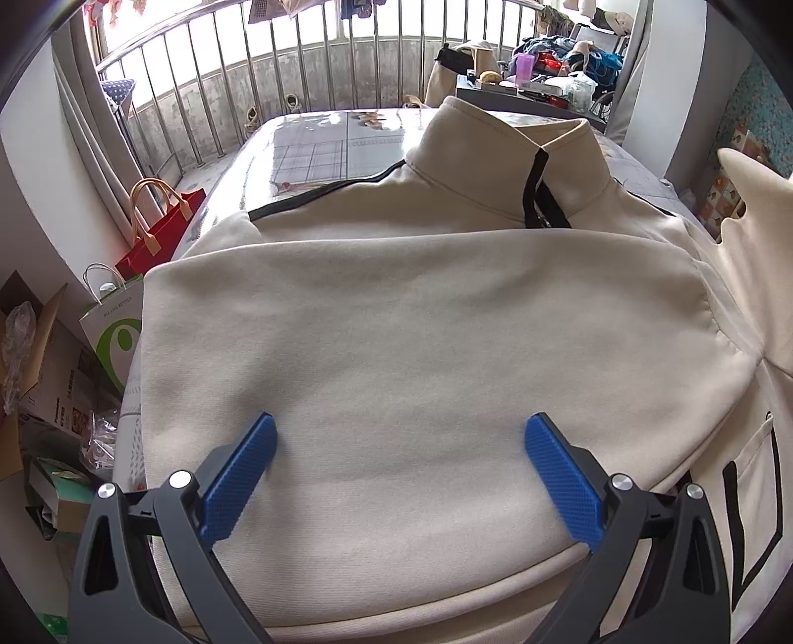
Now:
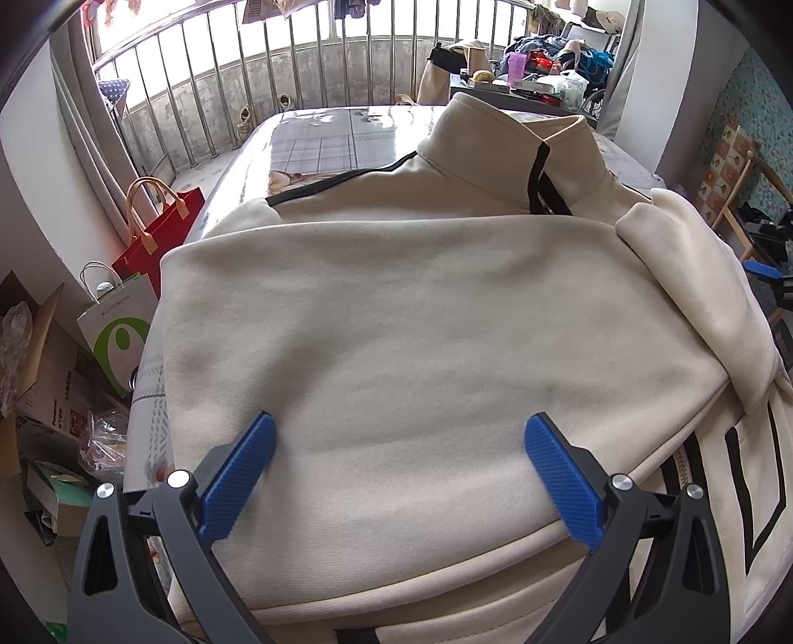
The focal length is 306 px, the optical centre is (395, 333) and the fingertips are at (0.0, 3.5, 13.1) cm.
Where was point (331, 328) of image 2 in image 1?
[299, 359]
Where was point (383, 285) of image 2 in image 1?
[355, 311]
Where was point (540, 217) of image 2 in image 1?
[534, 231]
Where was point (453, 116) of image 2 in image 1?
[443, 122]
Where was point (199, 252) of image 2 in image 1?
[176, 273]
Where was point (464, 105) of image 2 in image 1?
[454, 109]
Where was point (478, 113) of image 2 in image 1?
[468, 118]
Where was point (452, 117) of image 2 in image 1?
[441, 122]
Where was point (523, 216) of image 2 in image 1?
[514, 231]
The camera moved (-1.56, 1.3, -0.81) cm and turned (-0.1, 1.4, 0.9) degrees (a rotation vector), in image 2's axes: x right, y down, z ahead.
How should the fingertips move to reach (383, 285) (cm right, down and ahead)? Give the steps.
Same point in image 1: (355, 311)
Lens distortion: small
With the camera's turn undone = (355, 311) rotated by (0.1, -1.4, -0.9) degrees = (347, 311)
Shift in x = 347 − 383 = -36 px
Pixels from centre = 347 − 395 = -48 px
Depth = (focal length × move right − pixels from centre × move ahead) ÷ shift = (306 × (-1.56) − (-48) × (-0.81)) ÷ (-36) = (-477.36 − 38.88) ÷ (-36) = -516.24 ÷ (-36) = 14.3 cm
Right of the camera = (x − centre x) × depth ÷ focal length = (383 − 395) × 14.3 ÷ 306 = -0.6 cm
Down from the camera = (y − centre y) × depth ÷ focal length = (285 − 333) × 14.3 ÷ 306 = -2.2 cm
Offset = (right, down, depth) − fingertips = (-0.6, -2.2, 14.3) − (0.0, 3.5, 13.1) = (-0.6, -5.7, 1.2) cm
If I closed now, would that point be between the fingertips? no
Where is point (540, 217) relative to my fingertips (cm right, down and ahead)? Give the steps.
Same point in image 1: (534, 231)
Lens distortion: too large to triangulate
Depth by eye ≈ 17.0 cm
Right of the camera ≈ 9.3 cm
Down from the camera ≈ -7.4 cm
Offset = (right, down, depth) − fingertips = (9.3, -7.4, 17.0) − (0.0, 3.5, 13.1) = (9.3, -10.9, 3.9) cm
If I closed now, would that point be between the fingertips? no
